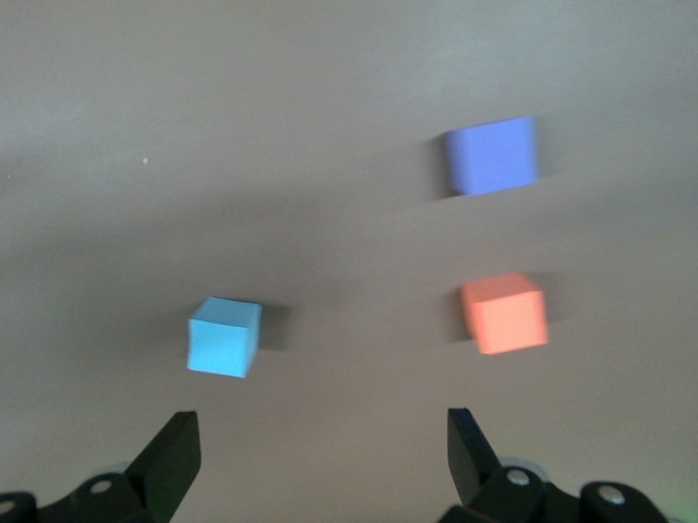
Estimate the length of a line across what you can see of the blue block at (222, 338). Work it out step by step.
Real size ≈ 8.2 cm
Edges: (218, 373), (228, 300)
Size in the image = √((228 − 218)² + (373 − 300)²) = 74 px
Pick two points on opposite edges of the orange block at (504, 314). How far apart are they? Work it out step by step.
Real size ≈ 8.2 cm
Edges: (497, 275), (512, 350)
Size in the image = √((512 − 497)² + (350 − 275)²) = 76 px
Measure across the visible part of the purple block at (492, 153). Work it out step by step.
Real size ≈ 6.0 cm
Edges: (487, 124), (499, 190)
Size in the image = √((499 − 487)² + (190 − 124)²) = 67 px
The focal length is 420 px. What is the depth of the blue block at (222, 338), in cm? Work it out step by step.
Distance = focal length × real size ÷ size in the image = 420 × 8.2 ÷ 74 = 46.5 cm
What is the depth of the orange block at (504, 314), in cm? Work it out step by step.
Distance = focal length × real size ÷ size in the image = 420 × 8.2 ÷ 76 = 45.3 cm
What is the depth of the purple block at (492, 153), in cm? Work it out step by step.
Distance = focal length × real size ÷ size in the image = 420 × 6.0 ÷ 67 = 37.6 cm
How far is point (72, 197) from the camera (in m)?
0.453
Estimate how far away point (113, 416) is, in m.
0.539
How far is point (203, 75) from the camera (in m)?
0.414
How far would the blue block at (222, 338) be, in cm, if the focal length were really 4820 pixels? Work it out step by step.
Distance = focal length × real size ÷ size in the image = 4820 × 8.2 ÷ 74 = 534.1 cm
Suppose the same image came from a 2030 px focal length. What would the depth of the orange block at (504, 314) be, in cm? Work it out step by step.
Distance = focal length × real size ÷ size in the image = 2030 × 8.2 ÷ 76 = 219.0 cm
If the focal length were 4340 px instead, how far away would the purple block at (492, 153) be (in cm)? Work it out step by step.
Distance = focal length × real size ÷ size in the image = 4340 × 6.0 ÷ 67 = 388.7 cm
